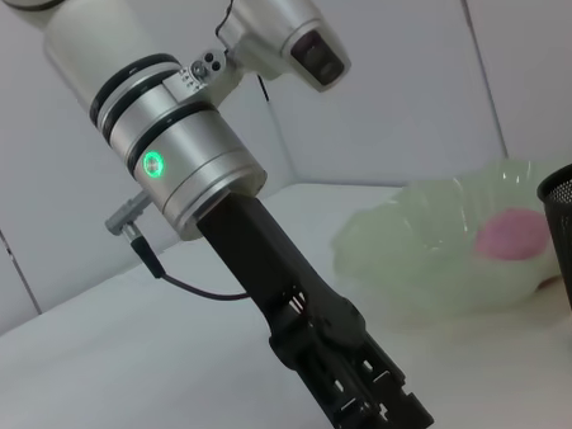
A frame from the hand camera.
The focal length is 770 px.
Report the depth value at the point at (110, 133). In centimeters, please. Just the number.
40.1

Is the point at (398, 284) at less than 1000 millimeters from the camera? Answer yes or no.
Yes.

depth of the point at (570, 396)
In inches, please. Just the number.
17.0

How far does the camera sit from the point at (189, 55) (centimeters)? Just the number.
101.2

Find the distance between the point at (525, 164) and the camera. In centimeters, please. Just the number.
66.8

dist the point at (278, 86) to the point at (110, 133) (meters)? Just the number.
0.657

